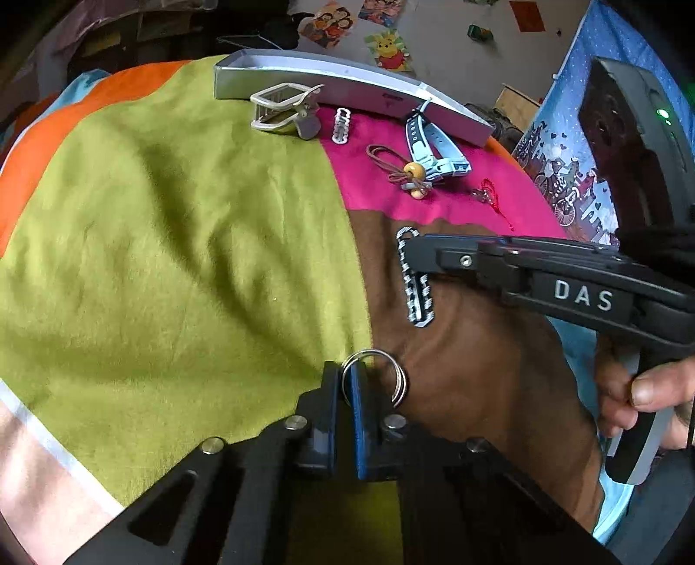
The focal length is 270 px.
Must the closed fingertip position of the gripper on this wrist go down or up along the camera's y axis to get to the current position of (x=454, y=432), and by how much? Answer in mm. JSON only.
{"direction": "down", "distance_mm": 20}

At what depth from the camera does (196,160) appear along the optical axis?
133 millimetres

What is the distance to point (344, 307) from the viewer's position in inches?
4.70

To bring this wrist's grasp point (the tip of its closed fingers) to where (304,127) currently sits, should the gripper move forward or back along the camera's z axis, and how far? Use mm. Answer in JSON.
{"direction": "forward", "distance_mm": 53}

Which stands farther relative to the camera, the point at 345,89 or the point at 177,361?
the point at 345,89

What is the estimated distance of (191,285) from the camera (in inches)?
3.67

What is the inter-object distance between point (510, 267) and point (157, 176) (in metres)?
0.175

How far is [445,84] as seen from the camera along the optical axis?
1508 mm

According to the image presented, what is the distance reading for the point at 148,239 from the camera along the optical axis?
0.091 meters

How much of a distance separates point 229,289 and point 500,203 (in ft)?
0.950

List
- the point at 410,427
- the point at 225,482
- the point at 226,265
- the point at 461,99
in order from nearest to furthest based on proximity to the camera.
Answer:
the point at 225,482
the point at 410,427
the point at 226,265
the point at 461,99

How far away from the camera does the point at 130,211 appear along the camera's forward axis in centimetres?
9.2

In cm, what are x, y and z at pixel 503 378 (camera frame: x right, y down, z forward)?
(8.3, 3.9, 11.7)

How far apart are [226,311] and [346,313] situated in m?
0.052

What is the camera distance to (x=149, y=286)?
0.086 m

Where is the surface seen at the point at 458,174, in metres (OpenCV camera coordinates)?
(0.103, -0.116, 0.206)

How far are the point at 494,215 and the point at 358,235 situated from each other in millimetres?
172

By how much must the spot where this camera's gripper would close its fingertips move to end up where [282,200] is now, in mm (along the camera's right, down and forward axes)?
(-34, -91, 8)

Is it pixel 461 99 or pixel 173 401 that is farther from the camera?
pixel 461 99

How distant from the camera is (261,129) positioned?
0.174m

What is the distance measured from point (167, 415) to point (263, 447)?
0.129 feet

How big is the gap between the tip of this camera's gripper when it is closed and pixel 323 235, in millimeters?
70

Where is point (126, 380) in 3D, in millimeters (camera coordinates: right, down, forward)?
(-81, 29, 72)

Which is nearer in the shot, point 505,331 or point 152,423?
point 152,423

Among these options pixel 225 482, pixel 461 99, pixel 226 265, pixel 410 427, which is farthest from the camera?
pixel 461 99

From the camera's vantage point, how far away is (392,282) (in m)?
0.133

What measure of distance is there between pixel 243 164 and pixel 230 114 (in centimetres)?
8.6
